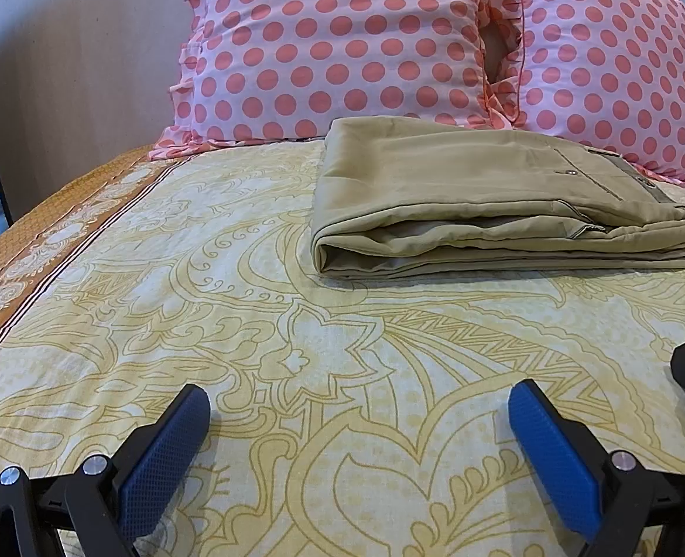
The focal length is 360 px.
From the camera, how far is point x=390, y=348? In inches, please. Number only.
5

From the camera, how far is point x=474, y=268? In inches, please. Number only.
7

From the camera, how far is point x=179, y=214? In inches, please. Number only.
10

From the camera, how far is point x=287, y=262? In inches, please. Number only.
7

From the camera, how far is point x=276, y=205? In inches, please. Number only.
10

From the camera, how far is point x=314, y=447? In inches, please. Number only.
4

